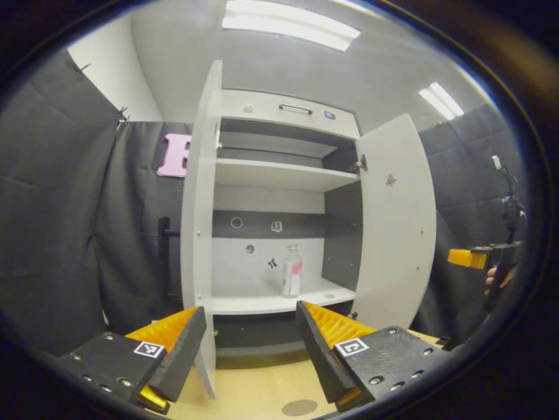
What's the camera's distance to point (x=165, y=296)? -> 0.816 m
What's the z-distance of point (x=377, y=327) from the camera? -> 0.407 m
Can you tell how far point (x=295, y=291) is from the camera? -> 0.558 m
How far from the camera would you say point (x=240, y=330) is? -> 0.531 m
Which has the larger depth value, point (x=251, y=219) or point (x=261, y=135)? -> point (x=251, y=219)
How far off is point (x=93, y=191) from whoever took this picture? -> 0.566 m
